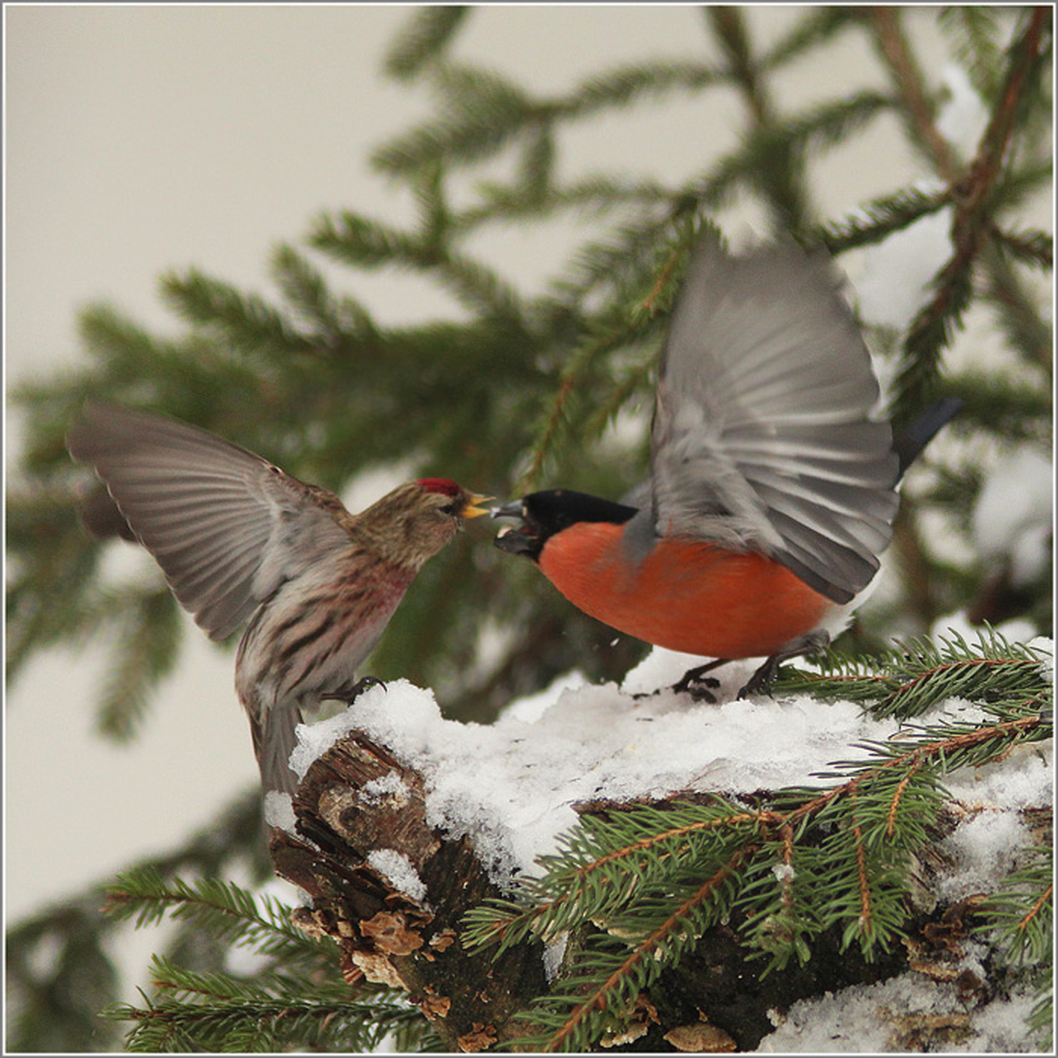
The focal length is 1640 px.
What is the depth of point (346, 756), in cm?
44.6
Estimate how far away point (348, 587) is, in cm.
53.9
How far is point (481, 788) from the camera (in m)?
0.451
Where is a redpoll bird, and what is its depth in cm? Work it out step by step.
Location: (269, 558)
Endpoints: (85, 416), (375, 643)
Apparent size = sqrt((375 - 85)^2 + (643 - 416)^2) = 368 px
Real size ≈ 12.0 cm
Distance from the camera = focal length * real size / apparent size = 1640 * 12.0 / 368 = 53.5 cm
